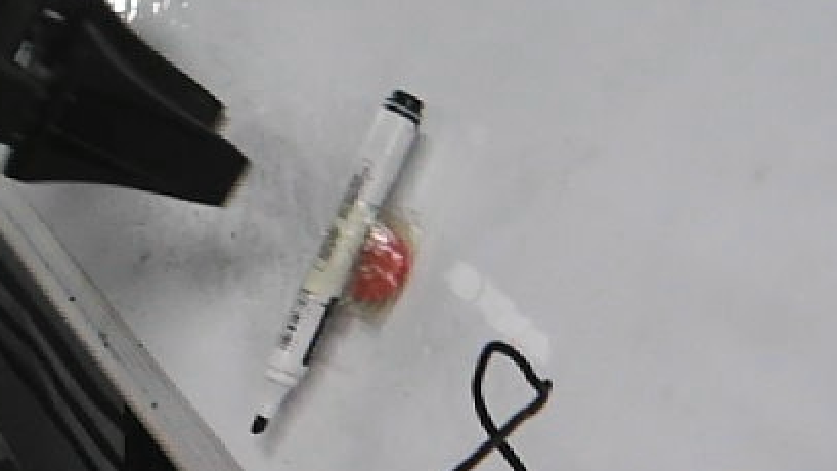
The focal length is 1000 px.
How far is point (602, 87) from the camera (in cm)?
35.2
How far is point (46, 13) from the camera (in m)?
0.298
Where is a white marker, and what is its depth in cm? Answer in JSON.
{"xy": [391, 136], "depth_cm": 36.9}
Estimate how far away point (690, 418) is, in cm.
31.3
